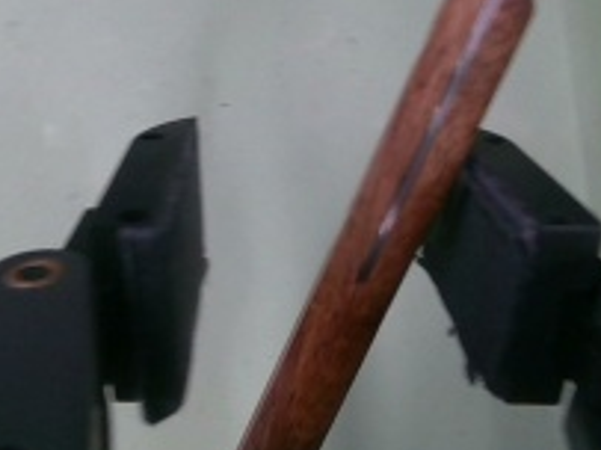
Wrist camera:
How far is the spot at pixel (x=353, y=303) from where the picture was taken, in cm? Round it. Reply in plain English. The spot at pixel (x=353, y=303) lies at roughly 9 centimeters from the camera.
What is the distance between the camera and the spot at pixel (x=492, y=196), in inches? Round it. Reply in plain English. The camera sees the spot at pixel (x=492, y=196) at a depth of 3 inches.
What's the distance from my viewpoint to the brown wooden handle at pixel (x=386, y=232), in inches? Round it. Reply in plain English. The brown wooden handle at pixel (x=386, y=232) lies at roughly 3 inches from the camera.
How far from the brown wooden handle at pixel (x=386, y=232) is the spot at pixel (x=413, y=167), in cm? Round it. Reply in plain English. The brown wooden handle at pixel (x=386, y=232) lies at a distance from the spot at pixel (x=413, y=167) of about 1 centimeter.
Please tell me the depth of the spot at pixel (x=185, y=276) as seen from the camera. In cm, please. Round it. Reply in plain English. Along the camera's viewing axis, the spot at pixel (x=185, y=276) is 9 centimeters out.
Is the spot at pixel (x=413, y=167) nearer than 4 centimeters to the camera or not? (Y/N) N
